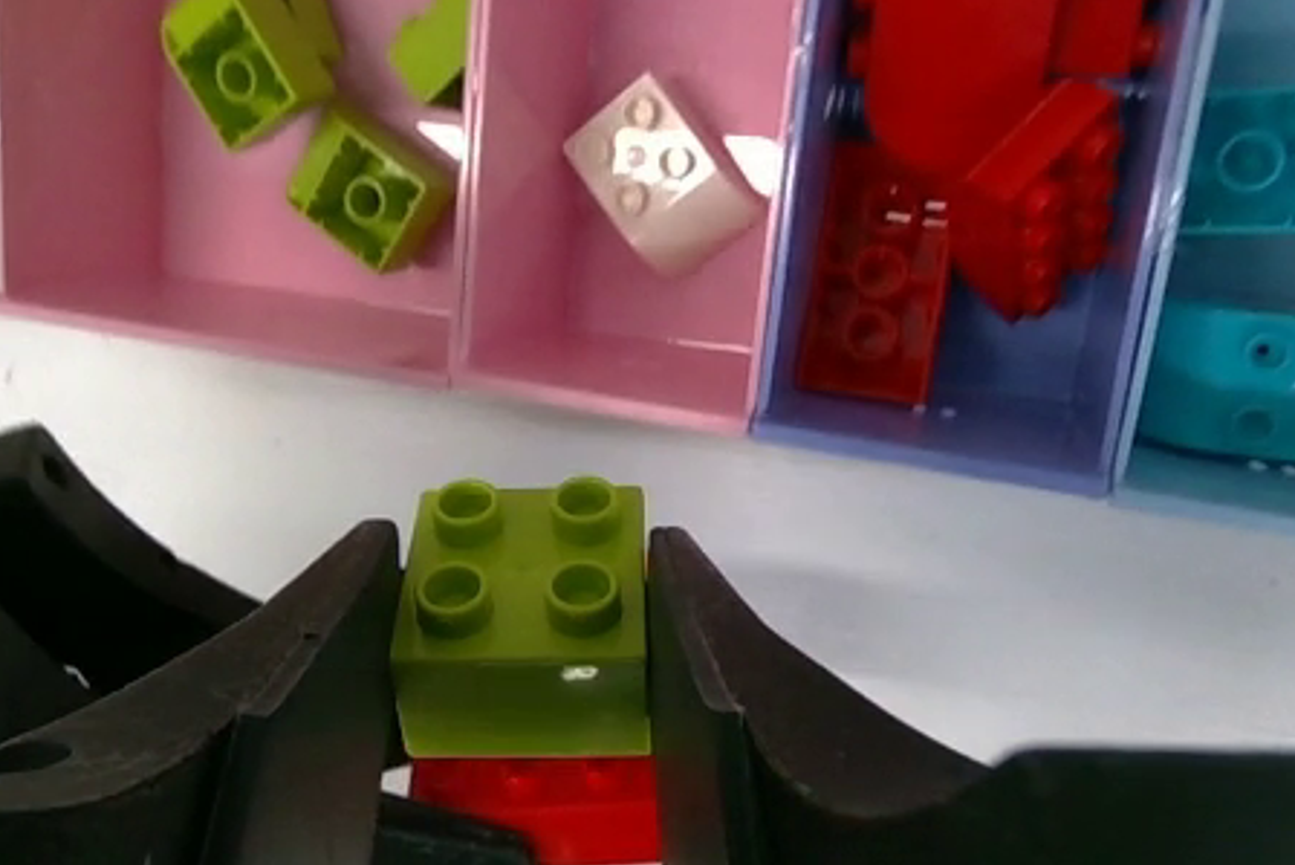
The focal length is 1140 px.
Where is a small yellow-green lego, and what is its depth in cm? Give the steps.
Pixel: (241, 53)
Endpoints: (187, 82), (291, 15)
Size in pixels = √((291 − 187)² + (82 − 15)²) = 124 px
Physical size ≈ 3.6 cm
Depth = focal length × physical size / size in pixels = 1140 × 3.6 / 124 = 33.1 cm
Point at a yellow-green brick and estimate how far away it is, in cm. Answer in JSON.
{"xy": [518, 637], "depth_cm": 13.4}
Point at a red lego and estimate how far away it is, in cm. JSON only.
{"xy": [582, 811], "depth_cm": 22.4}
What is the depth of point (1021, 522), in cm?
30.7
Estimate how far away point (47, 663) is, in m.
0.19
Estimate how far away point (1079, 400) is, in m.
0.28
